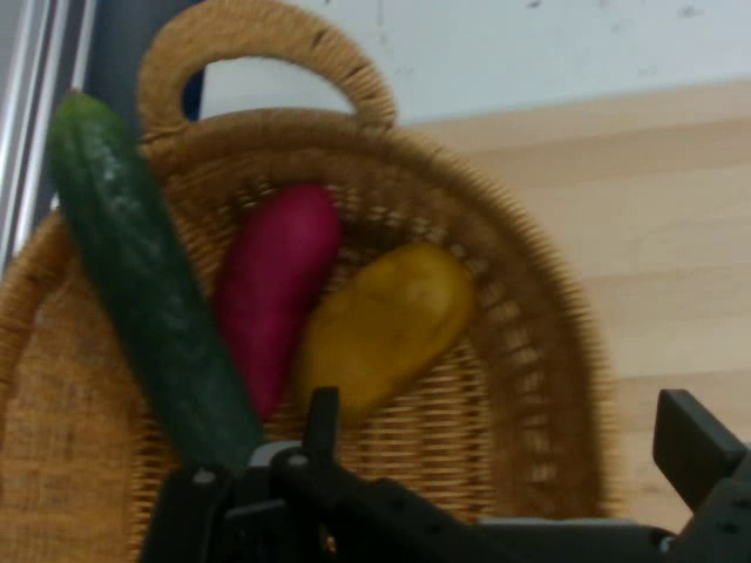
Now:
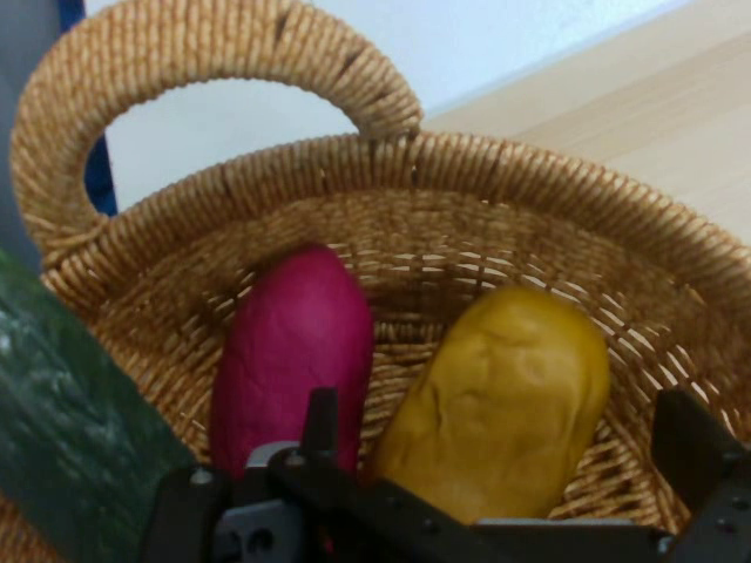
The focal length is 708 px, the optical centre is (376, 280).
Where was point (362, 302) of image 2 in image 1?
[336, 227]
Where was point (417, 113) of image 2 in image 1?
[394, 113]
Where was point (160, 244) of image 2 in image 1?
[216, 149]
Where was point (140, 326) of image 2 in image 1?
[190, 200]
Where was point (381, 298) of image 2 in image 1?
[355, 232]
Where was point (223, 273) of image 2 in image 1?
[252, 183]
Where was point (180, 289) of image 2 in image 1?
[222, 183]
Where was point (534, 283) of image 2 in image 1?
[453, 249]
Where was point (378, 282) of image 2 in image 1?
[355, 219]
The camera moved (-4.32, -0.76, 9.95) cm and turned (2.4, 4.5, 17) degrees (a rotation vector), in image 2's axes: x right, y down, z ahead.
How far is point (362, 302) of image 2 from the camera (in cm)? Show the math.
Same point in image 1: (336, 227)
Lens distortion: small
Corrected for the turn = (336, 227) rotated by (-2.4, -4.5, -17) degrees = (271, 278)
Disparity in x = 271 - 362 = -91 px
Pixels from centre = 271 - 376 = -105 px
Depth = (focal length * move right - pixels from centre * move ahead) / disparity = (708 * (-4.32) - (-105) * 9.95) / (-91) = (-3058.56 - (-1044.75)) / (-91) = -2013.81 / (-91) = 22.1 cm
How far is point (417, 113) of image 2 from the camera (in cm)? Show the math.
Same point in image 1: (394, 113)
Lens distortion: small
Corrected for the turn = (394, 113) rotated by (-2.4, -4.5, -17) degrees = (294, 153)
Disparity in x = 294 - 417 = -123 px
Pixels from centre = 294 - 376 = -82 px
Depth = (focal length * move right - pixels from centre * move ahead) / disparity = (708 * (-4.32) - (-82) * 9.95) / (-123) = (-3058.56 - (-815.9)) / (-123) = -2242.66 / (-123) = 18.2 cm
